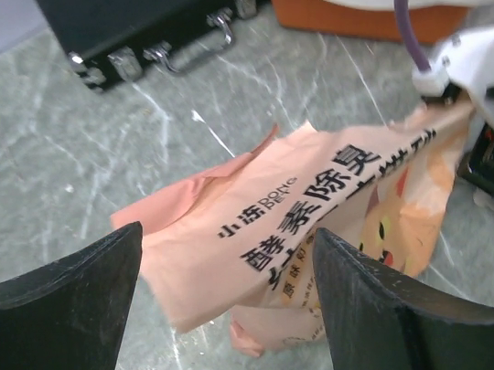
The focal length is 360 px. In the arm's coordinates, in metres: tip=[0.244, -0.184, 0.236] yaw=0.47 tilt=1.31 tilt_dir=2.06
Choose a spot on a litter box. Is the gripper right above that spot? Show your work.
Litter box: pixel (337, 1)
Spot straight below the gripper: (257, 304)
Error right in the image ≈ 0.094 m
Error up in the image ≈ 0.292 m
Image right, in the arm's axes = (cos(yaw), sin(yaw)) = (cos(0.47), sin(0.47)) = (0.892, 0.453)
Image up, in the arm's axes = (-sin(yaw), cos(yaw)) = (-0.453, 0.892)
Move = error right × image right + error up × image up = 0.094 × (0.892, 0.453) + 0.292 × (-0.453, 0.892) = (-0.048, 0.303) m
Target = tip + move = (0.244, -0.184) + (-0.048, 0.303) = (0.196, 0.119) m
Distance to move = √((-0.048)² + 0.303²) = 0.307 m
Lined up (within 0.02 m)? 0.307 ≥ 0.02, so no
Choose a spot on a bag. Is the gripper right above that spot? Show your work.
Bag: pixel (398, 169)
Spot straight below the gripper: (257, 304)
Error right in the image ≈ 0.105 m
Error up in the image ≈ 0.069 m
Image right, in the arm's axes = (cos(yaw), sin(yaw)) = (cos(0.47), sin(0.47)) = (0.892, 0.453)
Image up, in the arm's axes = (-sin(yaw), cos(yaw)) = (-0.453, 0.892)
Move = error right × image right + error up × image up = 0.105 × (0.892, 0.453) + 0.069 × (-0.453, 0.892) = (0.062, 0.109) m
Target = tip + move = (0.244, -0.184) + (0.062, 0.109) = (0.306, -0.075) m
Distance to move = √(0.062² + 0.109²) = 0.125 m
Lined up (within 0.02 m)? 0.125 ≥ 0.02, so no
